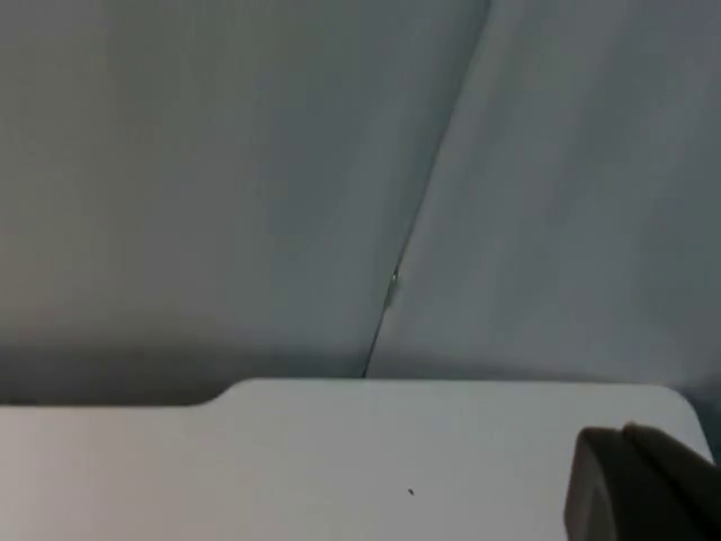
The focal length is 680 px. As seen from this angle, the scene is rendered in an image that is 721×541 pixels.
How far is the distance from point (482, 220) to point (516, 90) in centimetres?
12.1

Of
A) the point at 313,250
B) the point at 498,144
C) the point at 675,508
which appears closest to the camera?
the point at 675,508

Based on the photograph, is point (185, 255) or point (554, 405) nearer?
point (185, 255)

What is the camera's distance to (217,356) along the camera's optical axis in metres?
0.71

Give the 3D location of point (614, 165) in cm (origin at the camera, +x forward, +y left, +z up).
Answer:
(52.8, -19.5, 9.6)

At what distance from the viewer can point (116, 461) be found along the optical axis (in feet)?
2.05

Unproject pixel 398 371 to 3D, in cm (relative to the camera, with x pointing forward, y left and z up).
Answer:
(73.7, -4.2, -8.7)

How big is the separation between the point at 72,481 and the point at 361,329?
29.3 centimetres

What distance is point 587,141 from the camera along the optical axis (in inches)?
20.12

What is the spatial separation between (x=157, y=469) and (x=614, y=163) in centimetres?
46.9

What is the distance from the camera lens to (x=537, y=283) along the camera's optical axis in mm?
630

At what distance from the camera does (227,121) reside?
1.595 ft

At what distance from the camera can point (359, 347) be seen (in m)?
0.70

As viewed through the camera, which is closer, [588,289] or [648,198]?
[648,198]

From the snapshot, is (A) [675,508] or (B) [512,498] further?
(B) [512,498]

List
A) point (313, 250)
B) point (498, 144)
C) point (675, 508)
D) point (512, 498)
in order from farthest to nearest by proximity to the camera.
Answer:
point (512, 498) > point (313, 250) > point (498, 144) > point (675, 508)

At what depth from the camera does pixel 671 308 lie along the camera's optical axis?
0.67 metres

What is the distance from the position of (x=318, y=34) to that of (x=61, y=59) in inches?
6.57

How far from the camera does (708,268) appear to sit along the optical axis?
622 mm

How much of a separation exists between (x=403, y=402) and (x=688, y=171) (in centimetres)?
34.0

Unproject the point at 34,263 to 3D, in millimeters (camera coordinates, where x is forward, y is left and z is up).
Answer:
(595, 279, 23)

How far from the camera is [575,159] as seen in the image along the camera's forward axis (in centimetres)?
52.3

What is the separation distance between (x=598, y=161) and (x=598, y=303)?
0.580 feet
